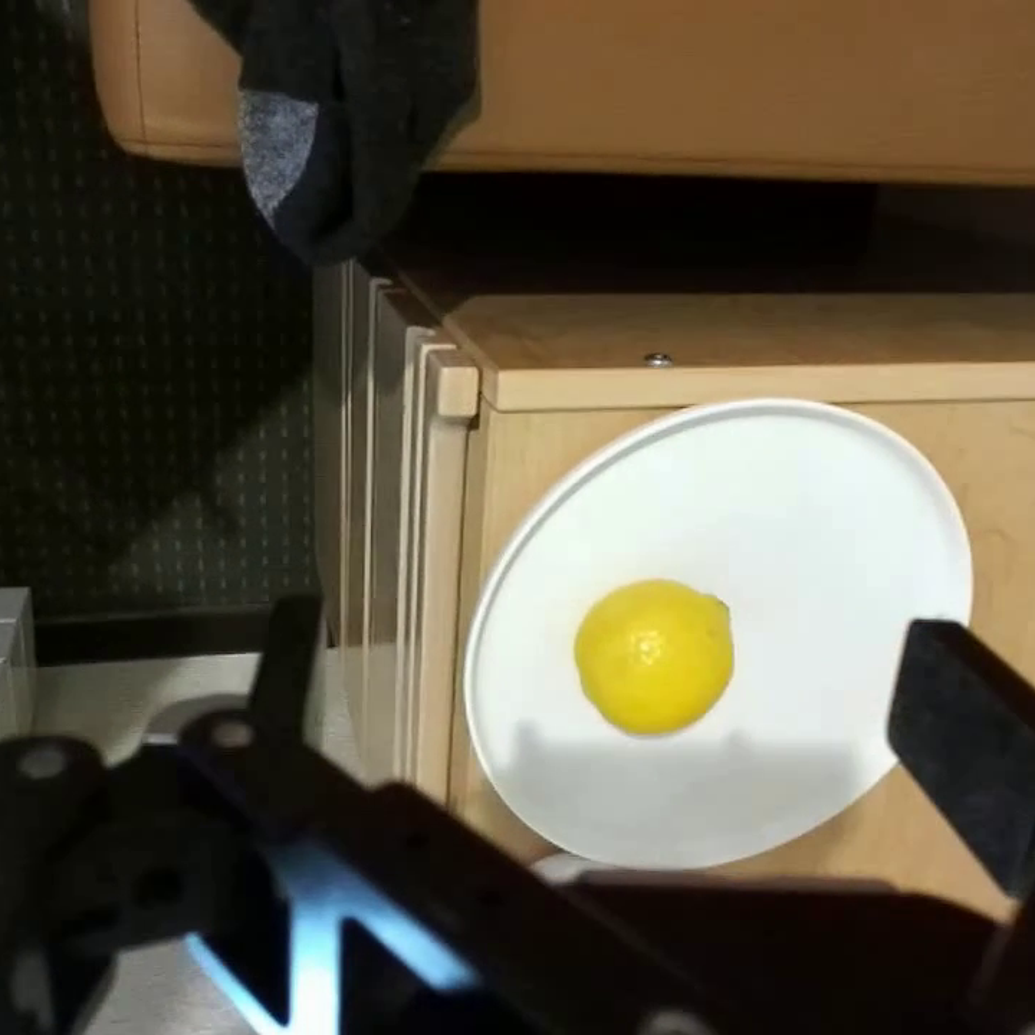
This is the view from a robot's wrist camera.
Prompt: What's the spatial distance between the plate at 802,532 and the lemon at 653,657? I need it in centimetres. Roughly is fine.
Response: Best guess: 11 centimetres.

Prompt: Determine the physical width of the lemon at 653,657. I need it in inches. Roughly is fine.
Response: Approximately 3 inches.

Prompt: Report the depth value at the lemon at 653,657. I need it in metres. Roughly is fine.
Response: Roughly 0.46 metres from the viewpoint.

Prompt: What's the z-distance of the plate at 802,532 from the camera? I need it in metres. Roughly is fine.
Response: About 0.52 metres from the camera.

